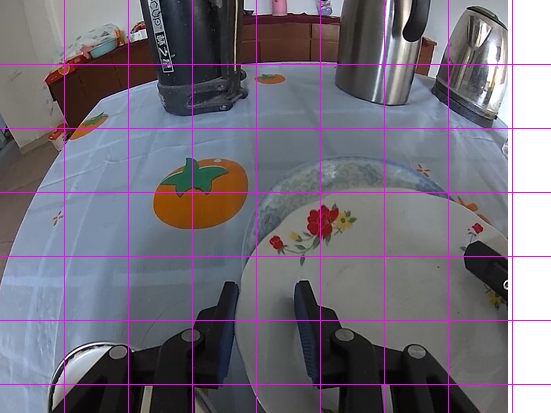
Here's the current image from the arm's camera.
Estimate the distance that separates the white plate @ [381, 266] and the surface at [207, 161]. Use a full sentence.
As the crow flies, the white plate @ [381, 266] to the surface at [207, 161] is 184 mm.

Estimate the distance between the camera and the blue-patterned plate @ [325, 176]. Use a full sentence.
The camera sees the blue-patterned plate @ [325, 176] at a depth of 183 mm.

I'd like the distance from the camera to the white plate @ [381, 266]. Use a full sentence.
The z-distance from the camera to the white plate @ [381, 266] is 139 mm.

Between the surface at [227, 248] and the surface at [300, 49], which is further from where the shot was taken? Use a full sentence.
Of the surface at [300, 49] and the surface at [227, 248], the more remote from the camera is the surface at [300, 49].

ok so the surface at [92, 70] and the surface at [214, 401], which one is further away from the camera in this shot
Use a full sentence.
For the surface at [92, 70] versus the surface at [214, 401], the deeper object is the surface at [92, 70].

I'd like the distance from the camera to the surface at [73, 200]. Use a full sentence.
The z-distance from the camera to the surface at [73, 200] is 230 mm.

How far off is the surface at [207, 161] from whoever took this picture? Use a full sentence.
The surface at [207, 161] is at a depth of 240 mm.

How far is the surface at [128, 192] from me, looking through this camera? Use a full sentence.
Relative to the camera, the surface at [128, 192] sits at a depth of 224 mm.

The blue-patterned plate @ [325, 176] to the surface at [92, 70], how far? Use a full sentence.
The direct distance between the blue-patterned plate @ [325, 176] and the surface at [92, 70] works out to 2281 mm.

